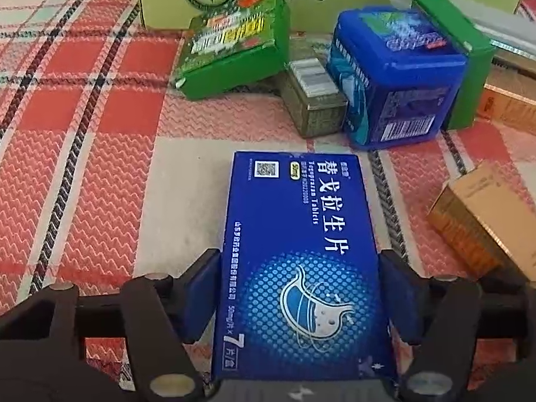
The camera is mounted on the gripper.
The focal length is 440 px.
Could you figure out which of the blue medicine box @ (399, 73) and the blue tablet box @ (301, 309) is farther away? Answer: the blue medicine box
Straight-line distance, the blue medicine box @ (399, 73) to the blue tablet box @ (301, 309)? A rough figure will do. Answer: approx. 11 cm
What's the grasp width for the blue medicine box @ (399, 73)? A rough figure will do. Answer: approx. 7 cm
